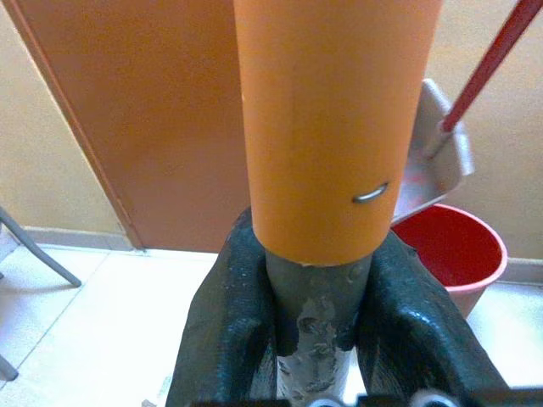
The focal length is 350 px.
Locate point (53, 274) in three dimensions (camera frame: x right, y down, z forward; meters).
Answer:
(-0.750, 0.235, 1.149)

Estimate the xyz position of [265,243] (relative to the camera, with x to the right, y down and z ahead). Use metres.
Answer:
(-0.002, 0.007, 0.062)

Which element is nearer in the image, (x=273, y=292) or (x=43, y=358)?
(x=273, y=292)

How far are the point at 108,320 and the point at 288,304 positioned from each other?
3.548ft

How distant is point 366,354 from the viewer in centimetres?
7.0

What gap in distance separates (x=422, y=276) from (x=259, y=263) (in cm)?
3.1

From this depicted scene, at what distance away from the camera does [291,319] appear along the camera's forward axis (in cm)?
6.8

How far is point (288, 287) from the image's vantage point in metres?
0.064

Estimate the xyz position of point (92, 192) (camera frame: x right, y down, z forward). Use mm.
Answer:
(-572, -37, 1064)

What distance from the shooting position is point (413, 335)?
57 mm

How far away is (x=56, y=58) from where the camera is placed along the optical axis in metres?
0.819

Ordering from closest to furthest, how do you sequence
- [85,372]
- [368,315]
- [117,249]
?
[368,315] < [85,372] < [117,249]

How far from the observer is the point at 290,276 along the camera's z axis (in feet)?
0.204

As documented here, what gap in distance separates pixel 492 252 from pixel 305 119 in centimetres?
78.9

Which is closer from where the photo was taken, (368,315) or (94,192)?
(368,315)

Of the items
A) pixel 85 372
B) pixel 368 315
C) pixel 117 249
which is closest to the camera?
pixel 368 315

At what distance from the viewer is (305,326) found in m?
0.069

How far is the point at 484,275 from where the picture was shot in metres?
0.721

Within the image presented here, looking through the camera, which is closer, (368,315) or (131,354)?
(368,315)

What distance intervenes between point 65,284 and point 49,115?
1.760ft

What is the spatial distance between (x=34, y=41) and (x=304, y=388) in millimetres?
1023

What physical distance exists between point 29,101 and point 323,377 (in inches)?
43.82

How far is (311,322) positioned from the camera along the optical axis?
6.8cm
